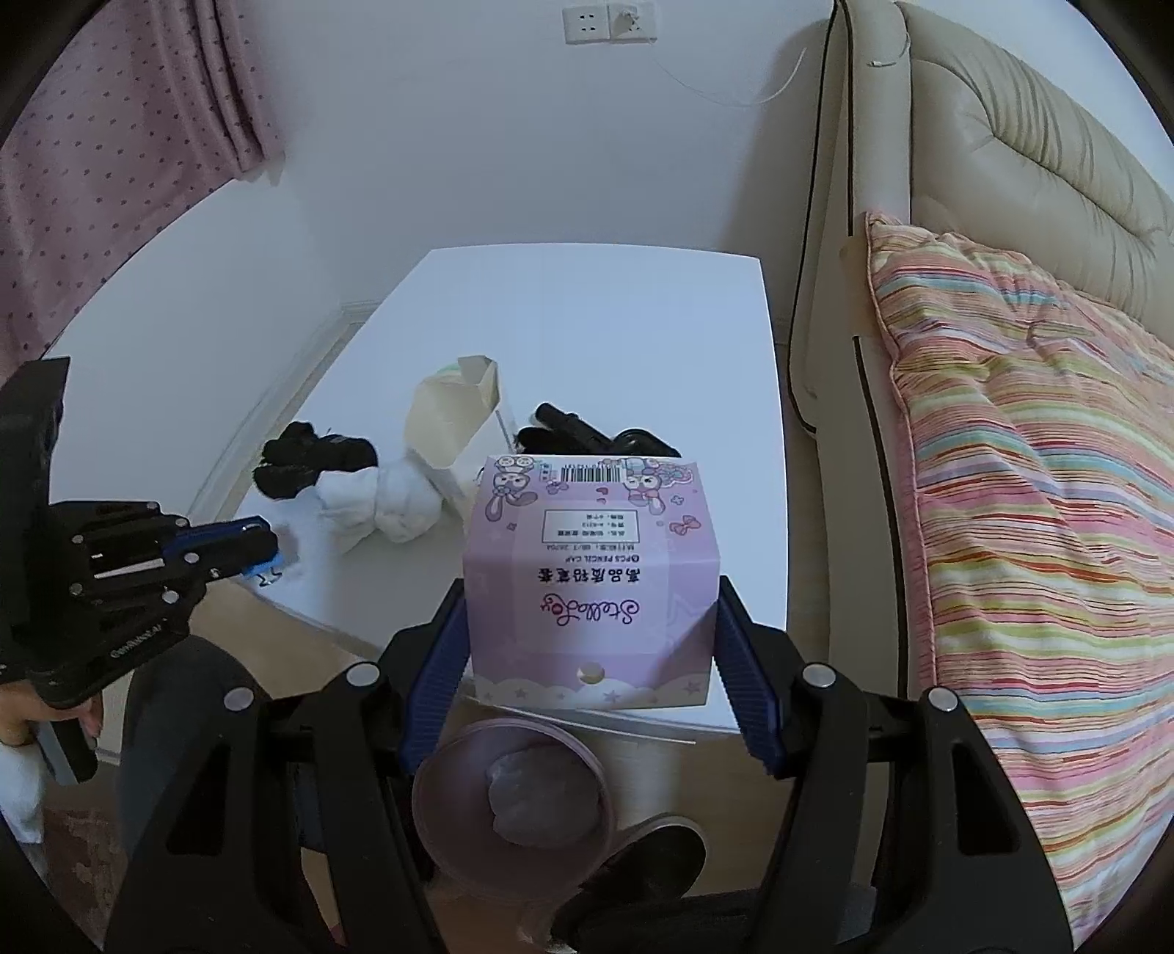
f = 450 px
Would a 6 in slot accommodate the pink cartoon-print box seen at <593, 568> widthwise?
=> Yes.
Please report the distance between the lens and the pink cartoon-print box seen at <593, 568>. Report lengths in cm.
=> 10.5 cm.
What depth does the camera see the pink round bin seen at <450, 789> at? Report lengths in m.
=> 0.423 m.
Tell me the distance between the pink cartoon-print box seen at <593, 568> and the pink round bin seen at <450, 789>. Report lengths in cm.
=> 50.1 cm.
